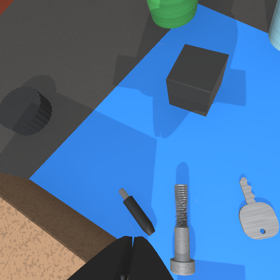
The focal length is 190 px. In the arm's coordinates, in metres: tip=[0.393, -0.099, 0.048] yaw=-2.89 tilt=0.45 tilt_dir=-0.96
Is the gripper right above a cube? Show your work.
Cube: at (196, 78)
Spot straight below the gripper: (150, 234)
Gap right in the picture ≈ 0.041 m
Gap up in the picture ≈ 0.122 m
Picture right, in the arm's axes = (cos(yaw), sin(yaw)) = (cos(-2.89), sin(-2.89)) = (-0.969, -0.249)
Picture up, in the arm's axes = (-sin(yaw), cos(yaw)) = (0.249, -0.969)
Move = gap right × picture right + gap up × picture up = 0.041 × (-0.969, -0.249) + 0.122 × (0.249, -0.969) = (-0.009, -0.128) m
Goal = tip + move = (0.393, -0.099) + (-0.009, -0.128) = (0.384, -0.227) m
Length of the move = √((-0.009)² + (-0.128)²) = 0.128 m
Lined up (within 0.02 m)? 0.128 ≥ 0.02, so no
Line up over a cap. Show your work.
Cap: at (25, 111)
Spot straight below the gripper: (150, 234)
Gap right in the picture ≈ -0.136 m
Gap up in the picture ≈ 0.119 m
Picture right, in the arm's axes = (cos(yaw), sin(yaw)) = (cos(-2.89), sin(-2.89)) = (-0.969, -0.249)
Picture up, in the arm's axes = (-sin(yaw), cos(yaw)) = (0.249, -0.969)
Move = gap right × picture right + gap up × picture up = -0.136 × (-0.969, -0.249) + 0.119 × (0.249, -0.969) = (0.161, -0.081) m
Goal = tip + move = (0.393, -0.099) + (0.161, -0.081) = (0.554, -0.180) m
Length of the move = √(0.161² + (-0.081)²) = 0.180 m
Lined up before moving (within 0.02 m)? 0.180 ≥ 0.02, so no
